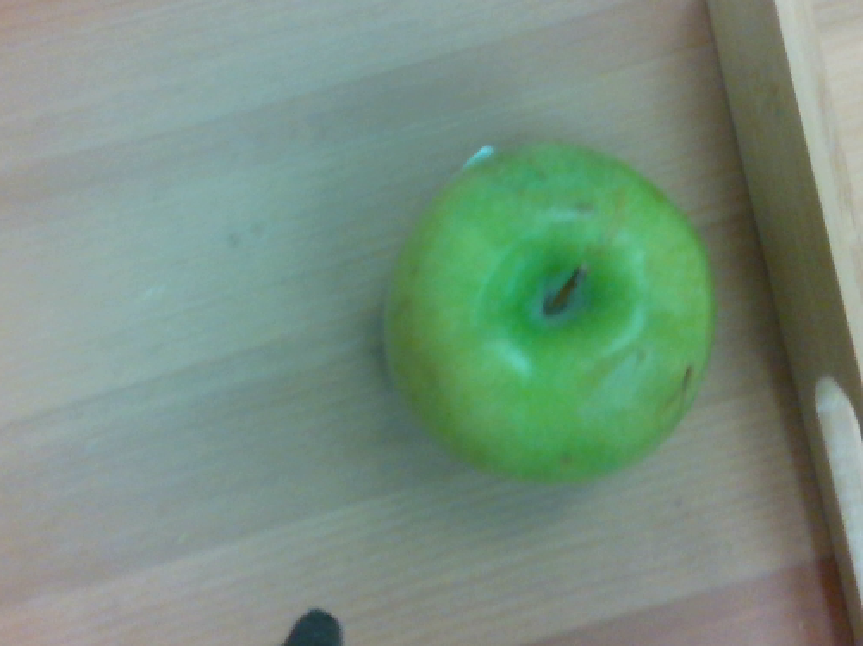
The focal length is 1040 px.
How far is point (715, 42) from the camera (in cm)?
25.2
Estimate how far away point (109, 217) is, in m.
0.246
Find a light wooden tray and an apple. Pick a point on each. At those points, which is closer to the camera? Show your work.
Light wooden tray: at (856, 310), depth ≈ 22.1 cm
Apple: at (550, 309), depth ≈ 20.0 cm
Compare the depths: 20.0 < 22.1
Closer: apple
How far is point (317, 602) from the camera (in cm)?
24.6
